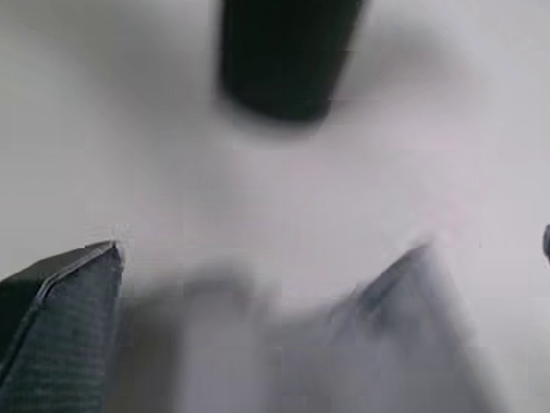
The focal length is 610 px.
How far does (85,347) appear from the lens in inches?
3.27

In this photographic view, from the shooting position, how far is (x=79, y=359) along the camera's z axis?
0.265 ft

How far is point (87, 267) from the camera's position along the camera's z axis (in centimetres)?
8.6

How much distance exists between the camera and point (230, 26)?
28.1cm

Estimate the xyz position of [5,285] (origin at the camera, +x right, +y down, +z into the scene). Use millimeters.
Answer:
(-33, 10, 74)

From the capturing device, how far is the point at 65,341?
76 mm

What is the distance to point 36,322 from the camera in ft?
0.225

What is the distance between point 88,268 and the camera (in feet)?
0.283

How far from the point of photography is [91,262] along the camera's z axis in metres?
0.088

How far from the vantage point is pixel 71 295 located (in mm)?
80
